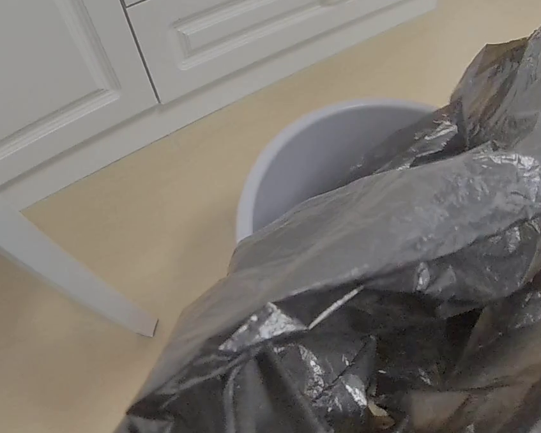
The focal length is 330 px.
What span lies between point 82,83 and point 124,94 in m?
0.070

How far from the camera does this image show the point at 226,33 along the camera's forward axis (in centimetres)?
46.6

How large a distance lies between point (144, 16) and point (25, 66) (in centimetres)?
17.4

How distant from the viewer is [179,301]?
440 millimetres

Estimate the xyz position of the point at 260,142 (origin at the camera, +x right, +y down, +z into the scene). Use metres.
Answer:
(-0.017, -0.128, 0.564)

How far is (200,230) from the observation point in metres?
0.487

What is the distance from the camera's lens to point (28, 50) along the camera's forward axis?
1.012 ft

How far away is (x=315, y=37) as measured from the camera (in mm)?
595

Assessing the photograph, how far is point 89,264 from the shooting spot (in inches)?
18.16

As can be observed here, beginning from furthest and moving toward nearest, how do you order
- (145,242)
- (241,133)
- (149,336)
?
(241,133) → (145,242) → (149,336)

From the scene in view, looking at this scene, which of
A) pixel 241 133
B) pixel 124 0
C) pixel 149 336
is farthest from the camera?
pixel 241 133

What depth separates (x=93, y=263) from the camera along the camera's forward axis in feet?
1.516

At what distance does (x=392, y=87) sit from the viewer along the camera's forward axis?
617mm

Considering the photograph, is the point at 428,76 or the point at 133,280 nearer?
the point at 133,280

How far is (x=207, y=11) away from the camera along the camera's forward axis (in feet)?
1.372

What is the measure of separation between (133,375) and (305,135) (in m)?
0.361

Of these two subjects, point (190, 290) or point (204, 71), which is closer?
point (190, 290)

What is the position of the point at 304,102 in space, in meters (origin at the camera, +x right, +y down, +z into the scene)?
(0.069, -0.214, 0.605)

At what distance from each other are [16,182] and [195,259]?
33.1 centimetres

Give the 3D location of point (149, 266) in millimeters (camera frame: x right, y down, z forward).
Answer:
(-171, 76, 461)

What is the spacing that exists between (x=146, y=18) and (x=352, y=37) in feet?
1.545

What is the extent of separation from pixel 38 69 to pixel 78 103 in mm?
84

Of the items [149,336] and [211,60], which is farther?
[211,60]
